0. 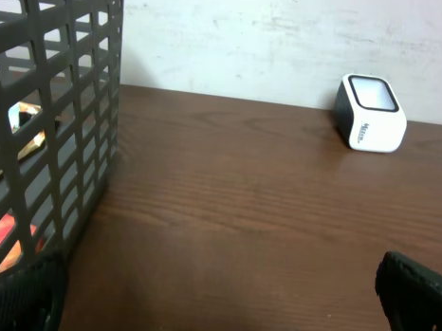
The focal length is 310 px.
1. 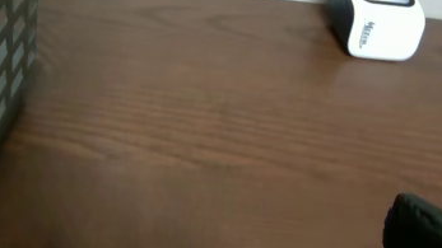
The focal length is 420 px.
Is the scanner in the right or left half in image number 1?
Right
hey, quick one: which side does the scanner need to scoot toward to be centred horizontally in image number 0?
Left
